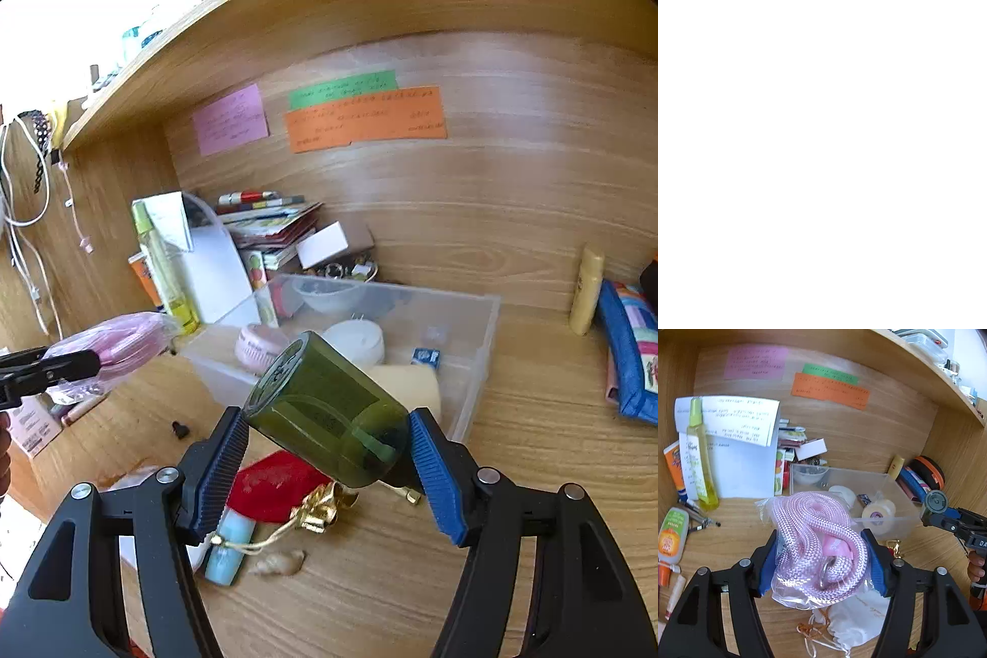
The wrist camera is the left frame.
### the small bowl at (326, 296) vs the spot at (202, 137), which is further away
the spot at (202, 137)

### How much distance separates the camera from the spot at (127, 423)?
310 mm

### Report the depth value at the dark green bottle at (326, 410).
95 mm

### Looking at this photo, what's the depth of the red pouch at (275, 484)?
188 mm

